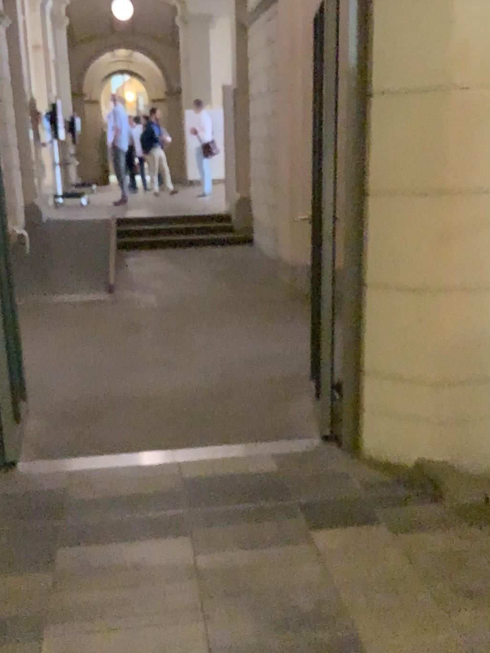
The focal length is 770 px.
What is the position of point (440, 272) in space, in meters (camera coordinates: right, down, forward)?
(0.82, -0.23, 3.26)

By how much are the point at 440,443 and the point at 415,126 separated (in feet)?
4.52

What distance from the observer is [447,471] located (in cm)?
339

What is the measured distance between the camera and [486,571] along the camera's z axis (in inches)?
104

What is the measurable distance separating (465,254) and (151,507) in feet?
5.51

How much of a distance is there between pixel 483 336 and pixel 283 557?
1.32 metres

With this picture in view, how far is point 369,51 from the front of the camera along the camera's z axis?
326cm

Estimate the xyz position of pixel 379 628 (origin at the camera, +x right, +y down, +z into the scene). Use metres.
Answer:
(0.41, 0.93, 2.34)

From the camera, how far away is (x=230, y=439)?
12.7ft

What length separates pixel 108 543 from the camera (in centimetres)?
287

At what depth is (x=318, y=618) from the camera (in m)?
2.40

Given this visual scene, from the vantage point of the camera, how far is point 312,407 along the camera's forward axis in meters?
4.25

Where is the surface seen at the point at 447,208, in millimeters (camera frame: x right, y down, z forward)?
(836, -487, 3201)

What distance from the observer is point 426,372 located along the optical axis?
337 centimetres

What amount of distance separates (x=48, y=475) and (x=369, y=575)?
1.58 m

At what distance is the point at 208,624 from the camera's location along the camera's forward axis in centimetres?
237

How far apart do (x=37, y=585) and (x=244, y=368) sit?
101 inches
